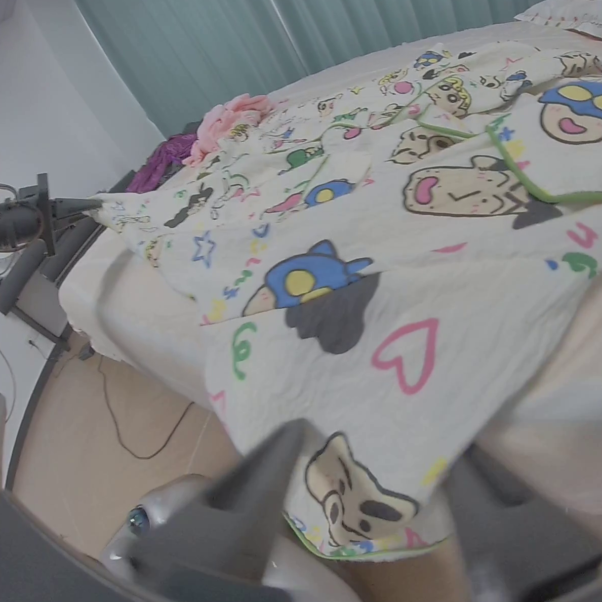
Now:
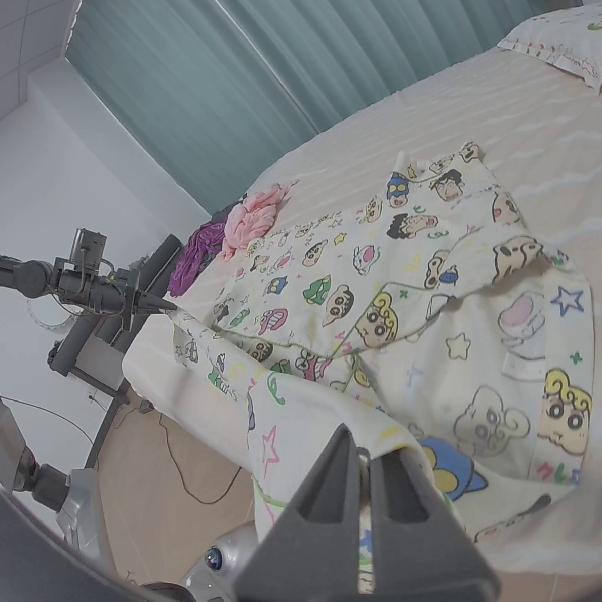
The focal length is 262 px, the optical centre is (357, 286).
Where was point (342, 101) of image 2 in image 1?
[339, 48]
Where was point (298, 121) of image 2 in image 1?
[289, 61]
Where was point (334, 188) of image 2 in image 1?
[335, 91]
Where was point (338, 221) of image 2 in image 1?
[346, 101]
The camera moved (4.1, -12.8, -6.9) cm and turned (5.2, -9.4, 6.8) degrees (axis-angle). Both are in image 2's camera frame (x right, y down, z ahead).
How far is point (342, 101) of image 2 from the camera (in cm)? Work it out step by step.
In image 1: (339, 48)
Lens distortion: too large to triangulate
Depth ≈ 145.1 cm
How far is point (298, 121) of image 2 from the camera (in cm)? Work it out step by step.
In image 1: (289, 61)
Lens distortion: too large to triangulate
Depth ≈ 160.6 cm
